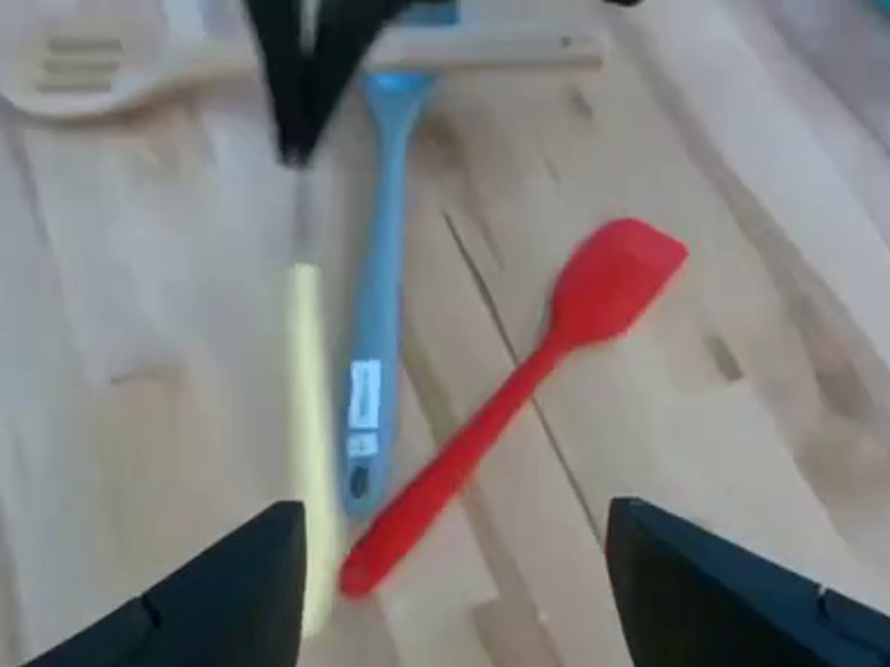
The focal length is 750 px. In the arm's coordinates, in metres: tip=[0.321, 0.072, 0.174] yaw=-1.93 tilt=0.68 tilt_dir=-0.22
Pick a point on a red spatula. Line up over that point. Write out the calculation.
Red spatula: at (510, 405)
Where the gripper would land: (481, 610)
Error right in the image ≈ 0.013 m
Error up in the image ≈ 0.082 m
Image right, in the arm's axes = (cos(yaw), sin(yaw)) = (cos(-1.93), sin(-1.93)) = (-0.352, -0.936)
Image up, in the arm's axes = (-sin(yaw), cos(yaw)) = (0.936, -0.352)
Move = error right × image right + error up × image up = 0.013 × (-0.352, -0.936) + 0.082 × (0.936, -0.352) = (0.072, -0.041) m
Goal = tip + move = (0.321, 0.072) + (0.072, -0.041) = (0.393, 0.031) m
Distance to move = √(0.072² + (-0.041)²) = 0.083 m
Lined up to begin with (within 0.02 m)? 0.083 ≥ 0.02, so no
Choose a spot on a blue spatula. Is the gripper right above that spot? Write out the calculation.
Blue spatula: at (370, 301)
Where the gripper would land: (481, 610)
Error right in the image ≈ -0.044 m
Error up in the image ≈ 0.126 m
Image right, in the arm's axes = (cos(yaw), sin(yaw)) = (cos(-1.93), sin(-1.93)) = (-0.352, -0.936)
Image up, in the arm's axes = (-sin(yaw), cos(yaw)) = (0.936, -0.352)
Move = error right × image right + error up × image up = -0.044 × (-0.352, -0.936) + 0.126 × (0.936, -0.352) = (0.133, -0.003) m
Goal = tip + move = (0.321, 0.072) + (0.133, -0.003) = (0.454, 0.069) m
Distance to move = √(0.133² + (-0.003)²) = 0.133 m
Lined up (within 0.02 m)? 0.133 ≥ 0.02, so no
